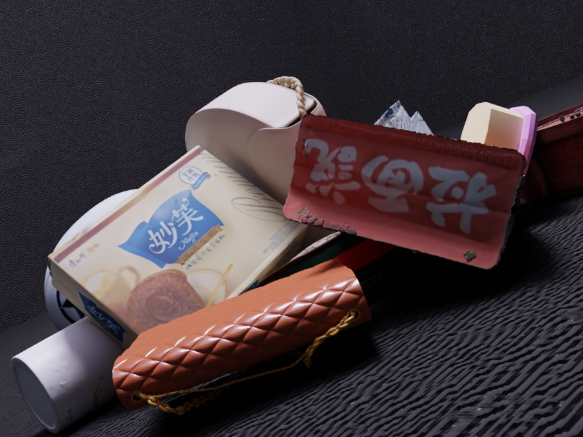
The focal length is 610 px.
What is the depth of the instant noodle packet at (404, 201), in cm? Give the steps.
Endpoints: (294, 160), (512, 210)
Real span: about 19.4 cm
Span in the image = sqrt((512 - 294)^2 + (210 - 160)^2) = 224 px
Depth = focal length * real span / span in the image = 610 * 19.4 / 224 = 52.8 cm
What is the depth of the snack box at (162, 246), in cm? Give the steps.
Endpoints: (88, 317), (260, 190)
Real span: about 20.9 cm
Span in the image = sqrt((260 - 88)^2 + (317 - 190)^2) = 214 px
Depth = focal length * real span / span in the image = 610 * 20.9 / 214 = 59.6 cm
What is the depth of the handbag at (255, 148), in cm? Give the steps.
Endpoints: (187, 121), (291, 181)
Real span: about 13.6 cm
Span in the image = sqrt((291 - 187)^2 + (181 - 121)^2) = 120 px
Depth = focal length * real span / span in the image = 610 * 13.6 / 120 = 69.1 cm
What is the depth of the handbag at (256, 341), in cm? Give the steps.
Endpoints: (113, 383), (363, 290)
Real span: about 19.4 cm
Span in the image = sqrt((363 - 113)^2 + (383 - 290)^2) = 267 px
Depth = focal length * real span / span in the image = 610 * 19.4 / 267 = 44.3 cm
